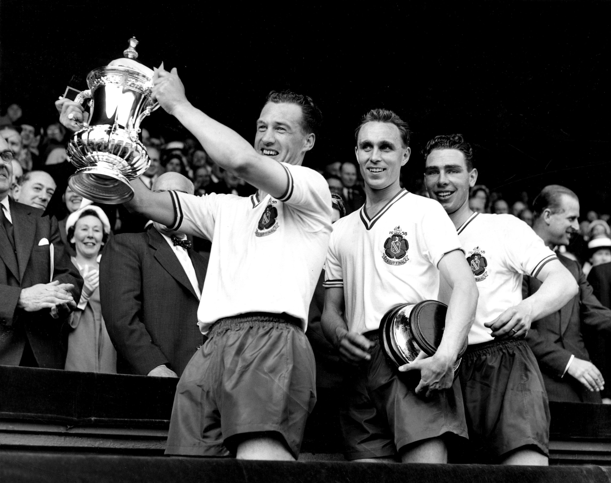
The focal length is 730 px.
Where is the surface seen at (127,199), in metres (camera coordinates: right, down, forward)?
(-0.62, -0.15, 2.53)

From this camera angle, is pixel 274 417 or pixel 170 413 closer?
pixel 274 417

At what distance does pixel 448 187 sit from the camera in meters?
3.64

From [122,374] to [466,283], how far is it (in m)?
1.32

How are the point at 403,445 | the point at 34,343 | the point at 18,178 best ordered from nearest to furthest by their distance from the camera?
the point at 403,445 < the point at 34,343 < the point at 18,178

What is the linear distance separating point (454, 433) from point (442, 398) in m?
0.13

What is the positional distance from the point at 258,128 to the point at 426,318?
978 millimetres

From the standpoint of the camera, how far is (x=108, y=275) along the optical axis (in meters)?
3.44

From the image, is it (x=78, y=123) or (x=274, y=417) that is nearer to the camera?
(x=274, y=417)

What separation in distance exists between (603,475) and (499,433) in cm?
77

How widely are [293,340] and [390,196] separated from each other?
3.33ft

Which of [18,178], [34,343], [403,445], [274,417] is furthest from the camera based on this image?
[18,178]

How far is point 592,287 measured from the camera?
5203 mm

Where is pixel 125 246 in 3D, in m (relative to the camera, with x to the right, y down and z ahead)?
(-0.87, 0.02, 3.53)

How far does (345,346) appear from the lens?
2.87 metres

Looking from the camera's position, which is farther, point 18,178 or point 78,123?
point 18,178

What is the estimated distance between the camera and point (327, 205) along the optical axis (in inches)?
102

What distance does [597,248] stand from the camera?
237 inches

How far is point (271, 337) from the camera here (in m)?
2.35

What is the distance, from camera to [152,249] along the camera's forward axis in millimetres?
3580

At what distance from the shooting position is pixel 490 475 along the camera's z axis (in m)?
2.12

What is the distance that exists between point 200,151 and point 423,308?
3.62 metres

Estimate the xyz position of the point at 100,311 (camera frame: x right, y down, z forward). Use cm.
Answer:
(-107, 37, 382)
